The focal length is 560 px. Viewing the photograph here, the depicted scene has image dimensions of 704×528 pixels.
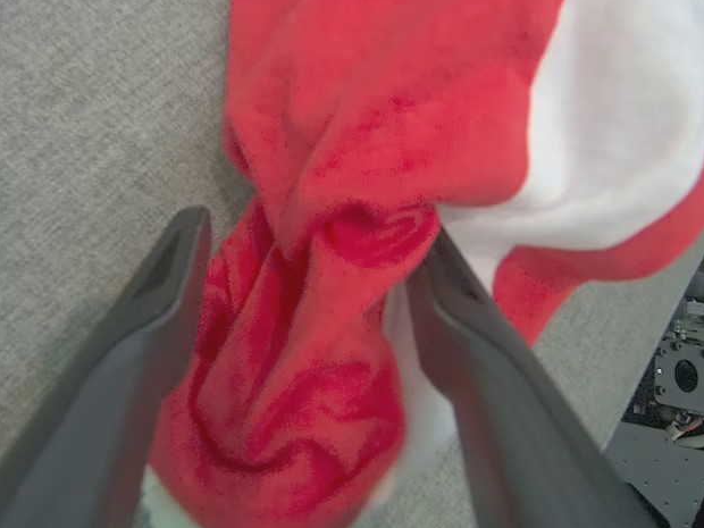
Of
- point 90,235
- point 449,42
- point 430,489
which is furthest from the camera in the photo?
point 430,489

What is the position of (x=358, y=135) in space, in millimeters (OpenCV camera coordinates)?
(1, -21, 92)

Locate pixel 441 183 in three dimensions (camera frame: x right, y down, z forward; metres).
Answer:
(0.014, -0.013, 0.090)

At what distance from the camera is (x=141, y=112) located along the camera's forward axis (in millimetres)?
118

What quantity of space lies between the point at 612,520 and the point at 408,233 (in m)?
0.047

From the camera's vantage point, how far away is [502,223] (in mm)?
103

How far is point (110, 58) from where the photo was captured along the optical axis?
0.379 feet

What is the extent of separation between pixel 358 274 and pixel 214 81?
6.7 cm

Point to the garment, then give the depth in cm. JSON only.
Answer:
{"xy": [402, 55], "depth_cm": 9.0}

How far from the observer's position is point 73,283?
0.109 metres

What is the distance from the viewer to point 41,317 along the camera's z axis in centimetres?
10.6

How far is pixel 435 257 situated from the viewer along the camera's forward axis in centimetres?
9.6

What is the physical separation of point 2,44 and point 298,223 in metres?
0.075

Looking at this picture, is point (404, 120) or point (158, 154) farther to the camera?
point (158, 154)

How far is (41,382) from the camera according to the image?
104mm

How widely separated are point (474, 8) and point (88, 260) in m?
0.088

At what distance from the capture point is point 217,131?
126 millimetres

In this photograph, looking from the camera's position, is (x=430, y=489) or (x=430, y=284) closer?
(x=430, y=284)
